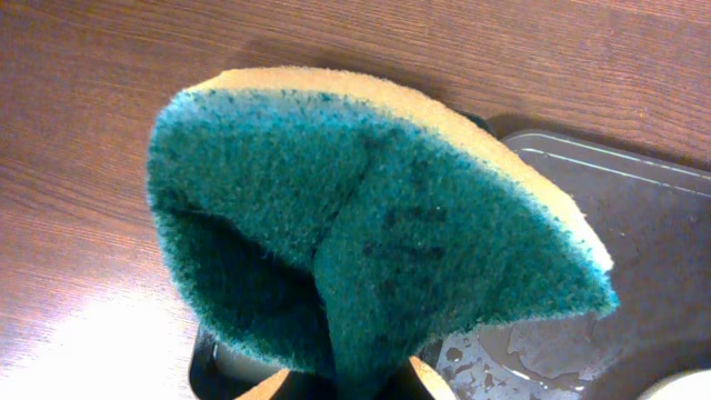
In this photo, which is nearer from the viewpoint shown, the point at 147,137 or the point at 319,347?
the point at 319,347

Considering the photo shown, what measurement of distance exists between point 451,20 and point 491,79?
62 mm

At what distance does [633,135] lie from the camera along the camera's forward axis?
0.309m

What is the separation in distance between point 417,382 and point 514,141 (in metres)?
0.286

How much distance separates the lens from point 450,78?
31.2 cm

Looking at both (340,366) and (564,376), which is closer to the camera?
(340,366)

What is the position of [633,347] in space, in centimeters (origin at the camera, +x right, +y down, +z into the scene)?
(24.1, 12.8, 31.0)

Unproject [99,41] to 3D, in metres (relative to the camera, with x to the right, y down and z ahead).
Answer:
(-0.230, -0.142, 0.319)

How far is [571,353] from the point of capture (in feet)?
1.023

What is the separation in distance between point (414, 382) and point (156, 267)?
0.323 metres

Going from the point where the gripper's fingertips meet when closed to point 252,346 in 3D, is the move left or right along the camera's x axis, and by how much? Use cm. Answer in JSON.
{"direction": "left", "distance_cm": 2.0}

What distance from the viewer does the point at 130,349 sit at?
1.056ft

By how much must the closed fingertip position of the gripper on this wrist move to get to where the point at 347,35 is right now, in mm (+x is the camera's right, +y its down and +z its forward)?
(-7, -178, 218)

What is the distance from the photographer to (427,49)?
1.024 feet

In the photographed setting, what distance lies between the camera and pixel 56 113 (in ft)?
1.050

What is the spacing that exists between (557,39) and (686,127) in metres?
0.134

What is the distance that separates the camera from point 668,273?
1.012 feet

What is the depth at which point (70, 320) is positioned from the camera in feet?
1.059

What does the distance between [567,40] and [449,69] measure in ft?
0.344

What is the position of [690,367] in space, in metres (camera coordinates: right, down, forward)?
(0.289, 0.144, 0.309)

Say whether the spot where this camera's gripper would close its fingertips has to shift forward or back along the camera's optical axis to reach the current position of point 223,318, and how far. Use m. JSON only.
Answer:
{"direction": "back", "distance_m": 0.023}

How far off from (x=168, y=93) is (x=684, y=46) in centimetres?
45.1

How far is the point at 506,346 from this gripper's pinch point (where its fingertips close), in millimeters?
271

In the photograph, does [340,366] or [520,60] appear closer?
[340,366]

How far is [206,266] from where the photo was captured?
6.9cm
